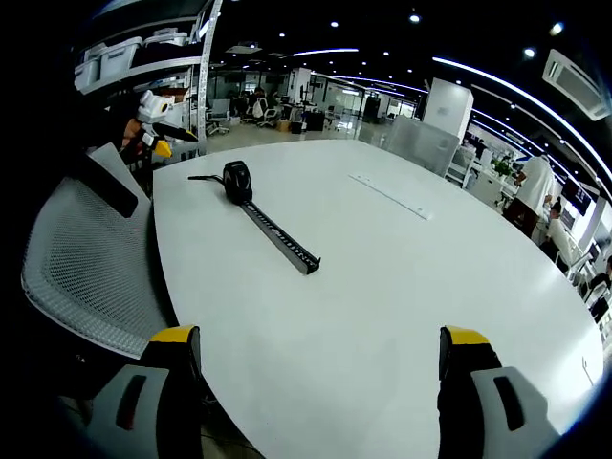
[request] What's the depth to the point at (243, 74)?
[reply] 471.6 cm.
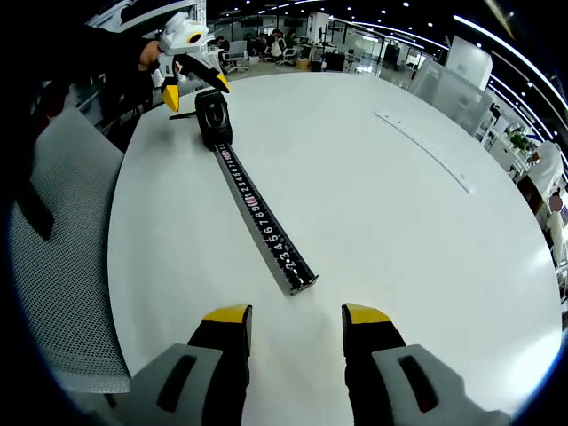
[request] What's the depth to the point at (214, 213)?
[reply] 19.7 cm.
